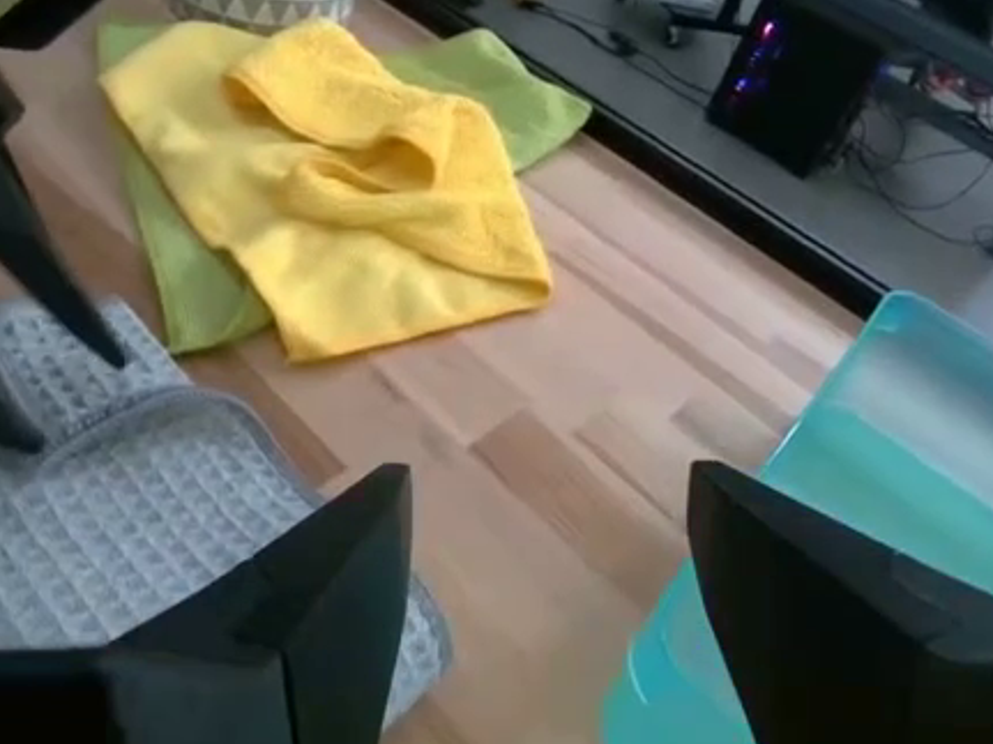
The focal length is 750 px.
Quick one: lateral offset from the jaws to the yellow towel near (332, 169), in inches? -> Looks like 3.5 in to the left.
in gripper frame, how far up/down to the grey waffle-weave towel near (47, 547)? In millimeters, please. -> Move 74 mm down.
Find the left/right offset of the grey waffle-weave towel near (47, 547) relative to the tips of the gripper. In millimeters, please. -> That's 143 mm to the left.
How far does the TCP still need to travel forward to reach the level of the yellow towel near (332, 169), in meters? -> Roughly 0.301 m ahead of the tips.
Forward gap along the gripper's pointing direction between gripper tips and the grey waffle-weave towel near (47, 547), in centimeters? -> About 9.4 cm.
